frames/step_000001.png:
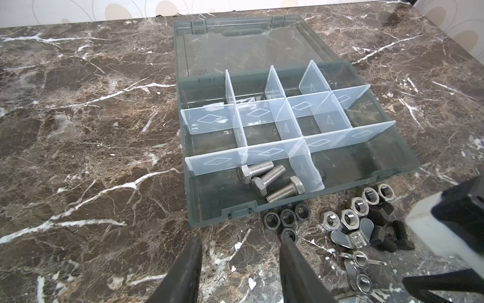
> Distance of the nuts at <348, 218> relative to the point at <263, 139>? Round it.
Around 0.16 m, point to point.
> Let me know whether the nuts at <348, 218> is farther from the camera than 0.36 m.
nope
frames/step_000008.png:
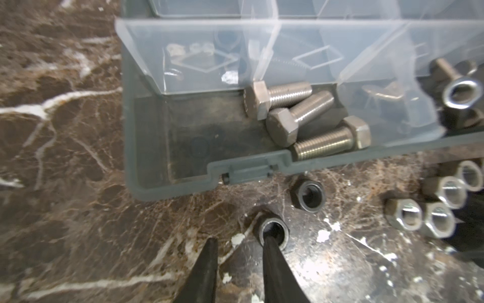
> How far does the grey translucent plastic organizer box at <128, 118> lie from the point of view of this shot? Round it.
Approximately 0.08 m.
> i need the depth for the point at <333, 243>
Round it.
Approximately 0.13 m.
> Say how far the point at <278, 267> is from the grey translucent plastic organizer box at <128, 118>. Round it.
Somewhere around 0.09 m.
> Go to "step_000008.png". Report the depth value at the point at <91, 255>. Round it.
0.10 m.
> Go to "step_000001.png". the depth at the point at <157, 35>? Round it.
I'd estimate 0.37 m.
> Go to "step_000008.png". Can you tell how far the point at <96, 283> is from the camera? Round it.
Around 0.10 m.
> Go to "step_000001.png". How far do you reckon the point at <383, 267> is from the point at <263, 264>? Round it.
Around 0.15 m, point to point.
